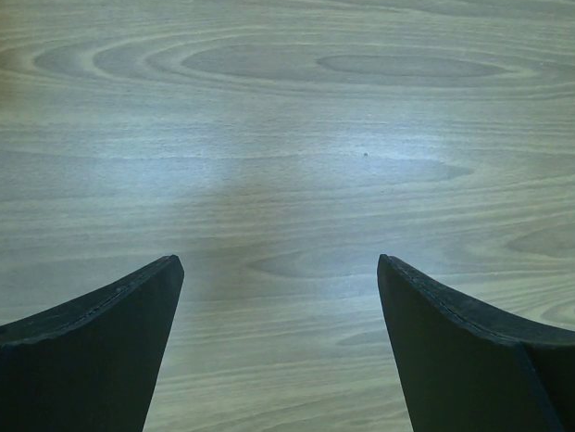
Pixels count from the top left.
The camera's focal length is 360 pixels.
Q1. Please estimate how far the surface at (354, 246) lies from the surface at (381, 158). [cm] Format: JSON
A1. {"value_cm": 7.1}

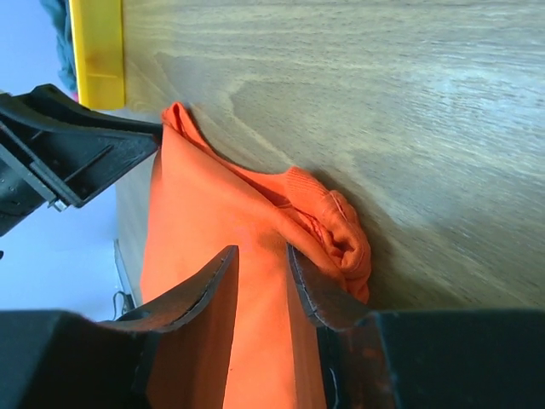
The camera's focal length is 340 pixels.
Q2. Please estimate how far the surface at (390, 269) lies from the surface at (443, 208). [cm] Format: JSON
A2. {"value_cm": 2.8}

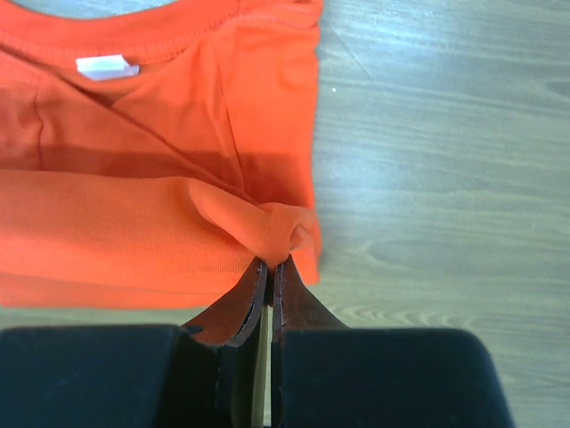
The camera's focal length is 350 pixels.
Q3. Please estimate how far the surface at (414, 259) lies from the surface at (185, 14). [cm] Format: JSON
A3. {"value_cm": 24.5}

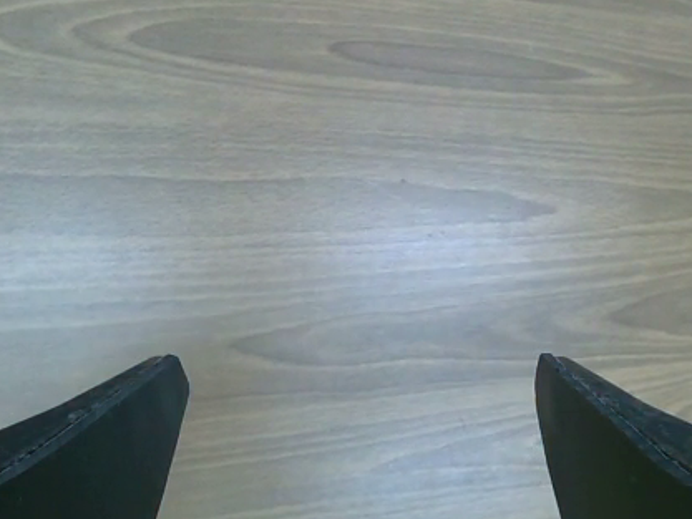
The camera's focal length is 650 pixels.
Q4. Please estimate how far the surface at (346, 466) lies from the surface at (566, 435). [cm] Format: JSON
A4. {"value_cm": 21.1}

